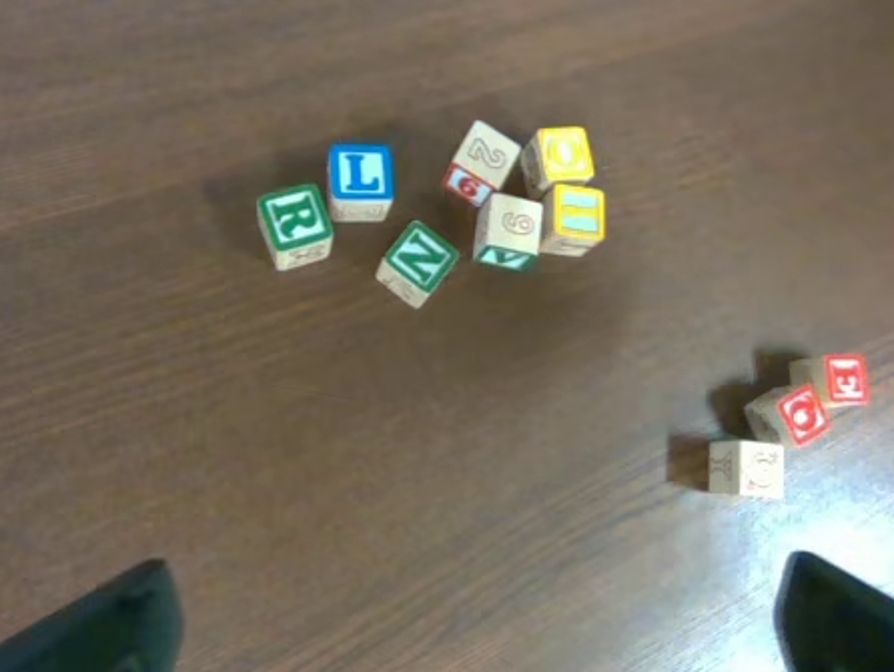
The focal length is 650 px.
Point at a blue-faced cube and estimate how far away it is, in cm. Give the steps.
Position in the image: (363, 179)
Endpoints: (360, 145), (360, 221)
Size in the image = 221 - 145 = 76 px
Actual size ≈ 3.9 cm
Depth = focal length * actual size / size in the image = 650 * 3.9 / 76 = 33.4 cm
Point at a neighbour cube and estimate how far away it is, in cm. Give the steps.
Position in the image: (506, 247)
Endpoints: (501, 267), (515, 196)
Size in the image = sqrt((515 - 501)^2 + (267 - 196)^2) = 72 px
Actual size ≈ 3.9 cm
Depth = focal length * actual size / size in the image = 650 * 3.9 / 72 = 35.2 cm
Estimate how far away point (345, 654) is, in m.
0.321
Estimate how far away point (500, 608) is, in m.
0.346
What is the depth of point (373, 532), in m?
0.335
